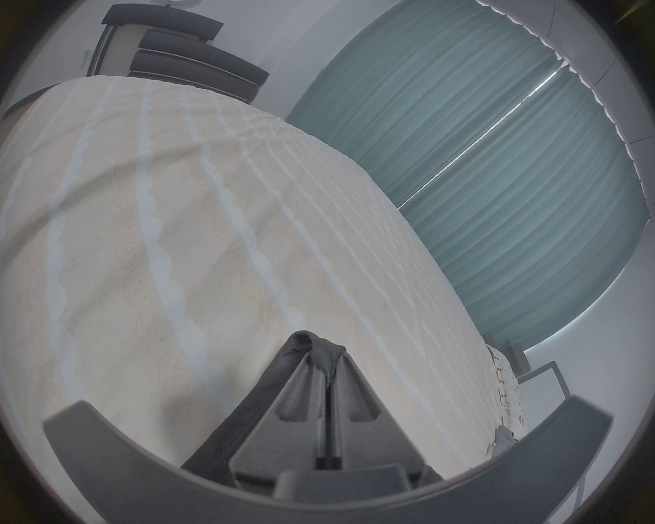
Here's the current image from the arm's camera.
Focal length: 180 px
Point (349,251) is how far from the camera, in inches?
Approximately 11 inches
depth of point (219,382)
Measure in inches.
Approximately 3 inches
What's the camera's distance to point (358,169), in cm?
Approximately 89 centimetres
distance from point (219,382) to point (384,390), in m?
Approximately 0.16 metres
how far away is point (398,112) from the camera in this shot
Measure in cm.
Approximately 112 centimetres
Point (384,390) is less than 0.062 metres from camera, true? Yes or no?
No
